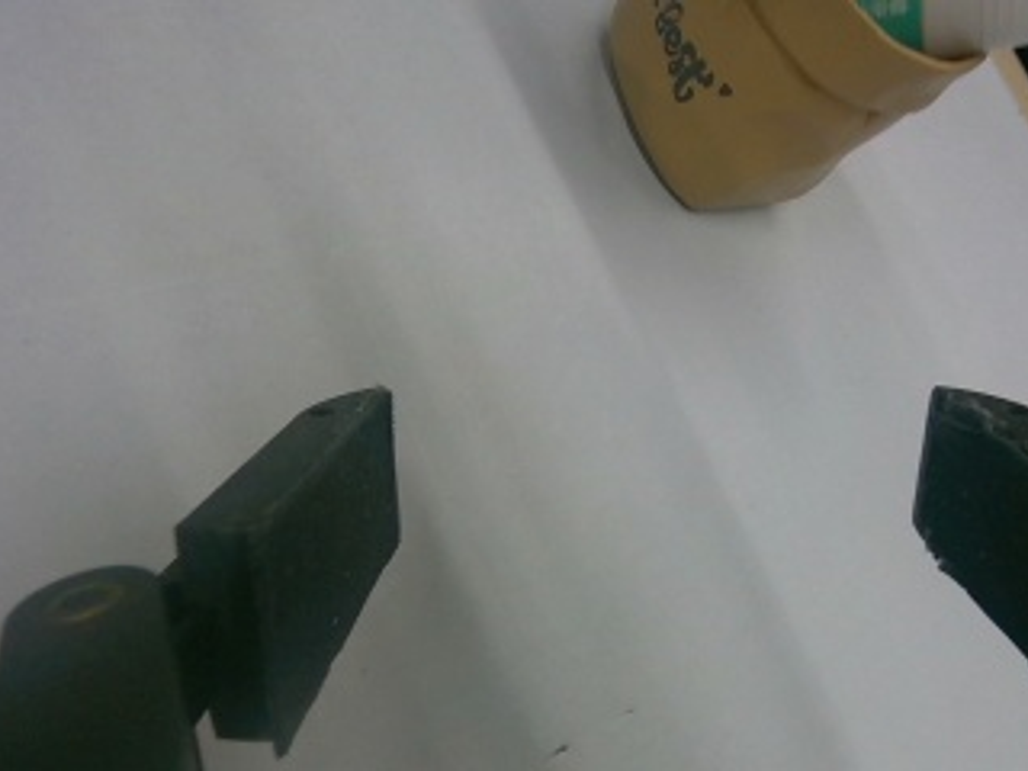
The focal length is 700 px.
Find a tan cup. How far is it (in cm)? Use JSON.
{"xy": [746, 110], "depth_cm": 18.1}
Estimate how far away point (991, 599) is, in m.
0.08
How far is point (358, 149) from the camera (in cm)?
16.6
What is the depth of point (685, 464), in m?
0.19
